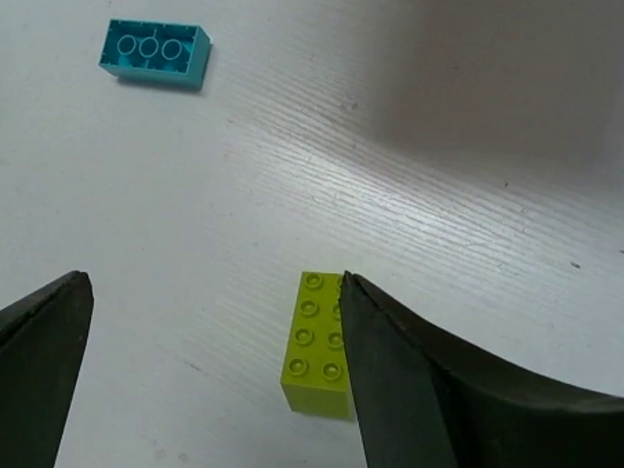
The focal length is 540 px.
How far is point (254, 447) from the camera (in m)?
0.302
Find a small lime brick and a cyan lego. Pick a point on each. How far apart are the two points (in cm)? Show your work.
Small lime brick: at (315, 384), depth ≈ 25.0 cm
Cyan lego: at (162, 53), depth ≈ 32.9 cm
Difference across the image ≈ 19.7 cm
Depth difference = 32.9 - 25.0 = 7.9 cm
Total distance = sqrt(difference across the image^2 + depth difference^2) = sqrt(19.7^2 + 7.9^2) = 21.2 cm
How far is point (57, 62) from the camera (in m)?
0.379
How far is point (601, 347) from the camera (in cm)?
25.6
